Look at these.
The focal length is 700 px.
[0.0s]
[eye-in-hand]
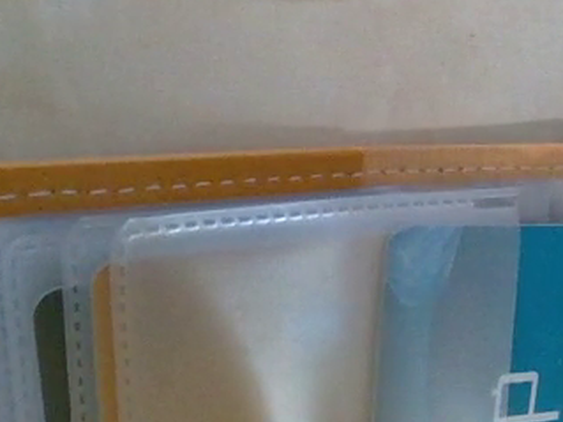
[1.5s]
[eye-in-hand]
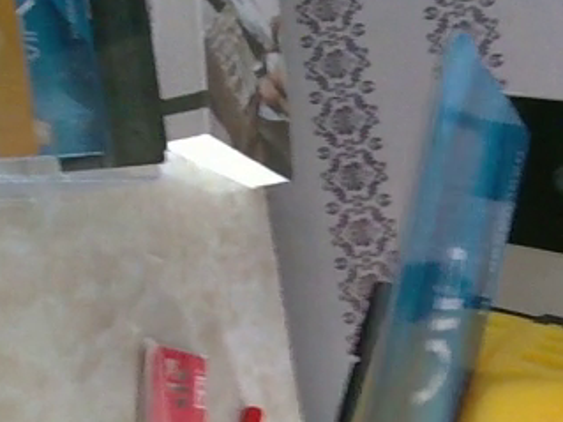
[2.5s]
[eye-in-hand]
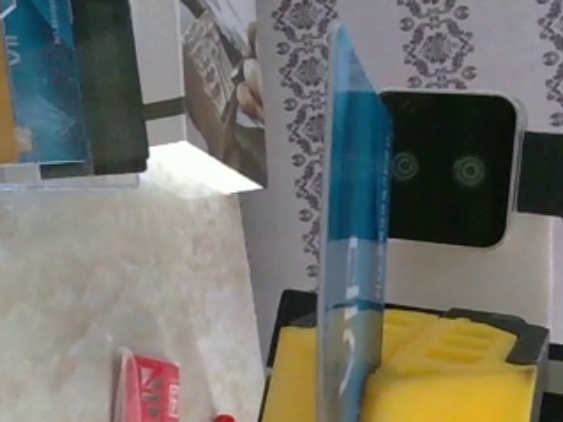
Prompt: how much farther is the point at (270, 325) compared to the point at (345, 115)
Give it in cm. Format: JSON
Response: {"estimate_cm": 64.2}

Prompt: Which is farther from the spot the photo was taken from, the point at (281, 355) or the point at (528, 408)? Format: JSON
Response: {"estimate": "point at (281, 355)"}

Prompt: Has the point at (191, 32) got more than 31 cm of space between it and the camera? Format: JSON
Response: {"estimate": true}

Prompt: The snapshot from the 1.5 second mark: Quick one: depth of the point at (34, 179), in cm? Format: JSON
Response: {"estimate_cm": 30.9}

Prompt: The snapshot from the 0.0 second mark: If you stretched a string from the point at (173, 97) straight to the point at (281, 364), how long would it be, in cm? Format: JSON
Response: {"estimate_cm": 3.5}

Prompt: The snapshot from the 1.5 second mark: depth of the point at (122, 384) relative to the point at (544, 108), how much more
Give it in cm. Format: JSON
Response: {"estimate_cm": 22.9}

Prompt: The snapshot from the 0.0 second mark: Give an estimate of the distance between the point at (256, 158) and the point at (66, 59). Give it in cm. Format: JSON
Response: {"estimate_cm": 2.4}

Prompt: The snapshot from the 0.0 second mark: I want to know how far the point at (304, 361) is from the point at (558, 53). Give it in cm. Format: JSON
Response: {"estimate_cm": 5.9}

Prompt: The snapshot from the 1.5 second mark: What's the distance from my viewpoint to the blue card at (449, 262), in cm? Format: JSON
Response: {"estimate_cm": 9.3}

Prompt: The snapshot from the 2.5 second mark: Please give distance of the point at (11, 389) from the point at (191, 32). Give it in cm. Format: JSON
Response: {"estimate_cm": 29.5}

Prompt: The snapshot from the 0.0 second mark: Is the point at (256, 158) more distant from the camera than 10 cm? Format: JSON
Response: {"estimate": false}

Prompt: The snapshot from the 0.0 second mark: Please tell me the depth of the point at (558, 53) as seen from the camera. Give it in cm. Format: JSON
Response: {"estimate_cm": 10.3}

